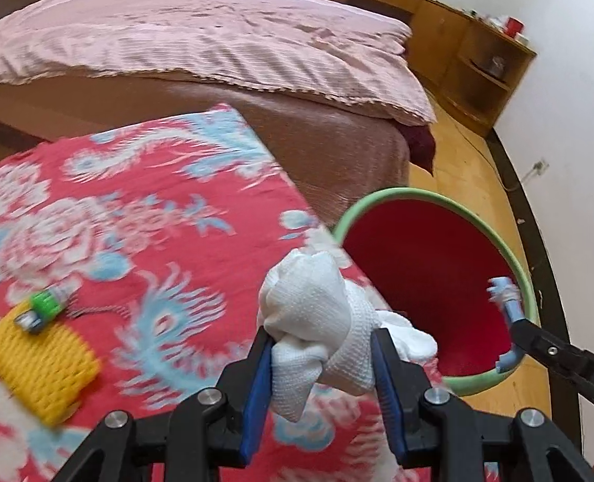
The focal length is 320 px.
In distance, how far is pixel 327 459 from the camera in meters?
0.16

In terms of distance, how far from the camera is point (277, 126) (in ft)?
2.23

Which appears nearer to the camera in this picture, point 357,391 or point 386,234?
point 357,391

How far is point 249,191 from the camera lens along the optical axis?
0.29 meters

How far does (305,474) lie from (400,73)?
82.0 centimetres

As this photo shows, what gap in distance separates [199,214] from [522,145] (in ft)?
6.43

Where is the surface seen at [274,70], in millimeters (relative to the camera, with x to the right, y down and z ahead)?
(-58, -393, 669)

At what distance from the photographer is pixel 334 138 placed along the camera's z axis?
67.3 cm

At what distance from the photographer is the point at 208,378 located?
177mm

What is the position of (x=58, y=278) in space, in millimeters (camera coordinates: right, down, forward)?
(-182, 26, 193)

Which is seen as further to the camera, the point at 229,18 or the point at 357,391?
the point at 229,18

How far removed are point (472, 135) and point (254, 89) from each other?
1.97 meters

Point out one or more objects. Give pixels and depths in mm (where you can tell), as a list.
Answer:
- red flowered table (149, 242): 233 mm
- chain (44, 308)
- blue pipe (508, 305): 191 mm
- pink-covered bed (196, 38): 705 mm
- bin (519, 276): 314 mm
- crumpled white cloth (311, 316): 105 mm

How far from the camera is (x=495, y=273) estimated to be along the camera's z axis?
35.4 centimetres

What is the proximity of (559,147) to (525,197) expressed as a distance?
1.115 feet

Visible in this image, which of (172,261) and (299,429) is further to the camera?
(172,261)

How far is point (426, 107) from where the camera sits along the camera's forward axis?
669mm

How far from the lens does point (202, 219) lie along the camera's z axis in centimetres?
25.9
